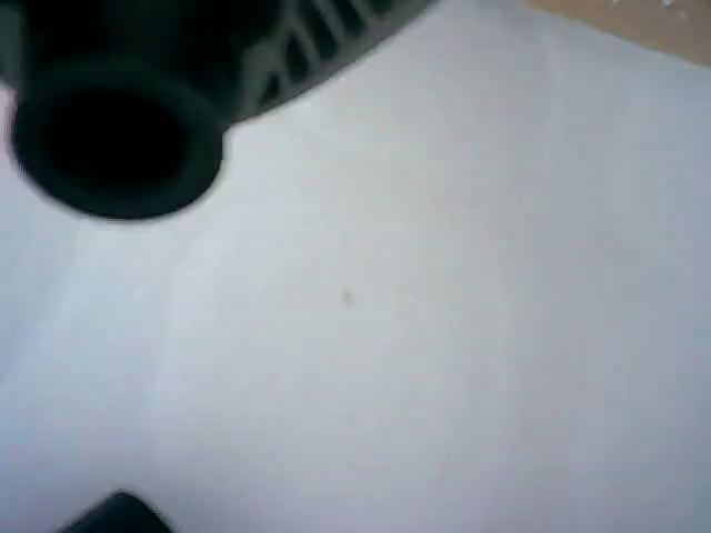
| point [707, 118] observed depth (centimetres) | 16.4 |
